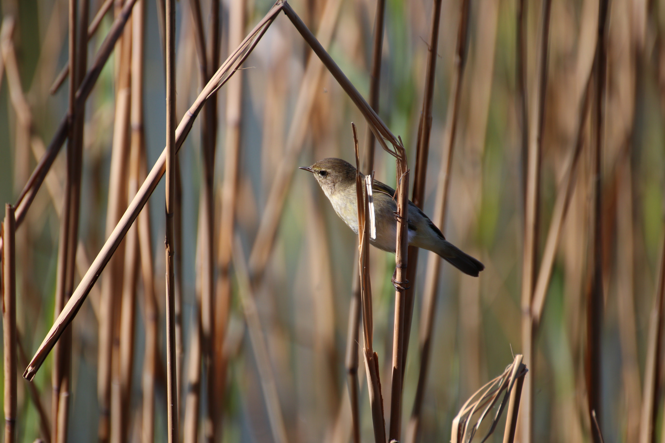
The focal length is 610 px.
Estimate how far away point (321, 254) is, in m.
0.37
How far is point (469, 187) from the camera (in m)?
0.38
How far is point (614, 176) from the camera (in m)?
0.36
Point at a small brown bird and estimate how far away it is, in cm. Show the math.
Location: (385, 215)
Edges: (300, 167), (478, 272)
Apparent size = √((478 − 300)² + (272 − 167)²) = 207 px
Physical size ≈ 11.0 cm
Distance from the camera = focal length × physical size / apparent size = 610 × 11.0 / 207 = 32.4 cm
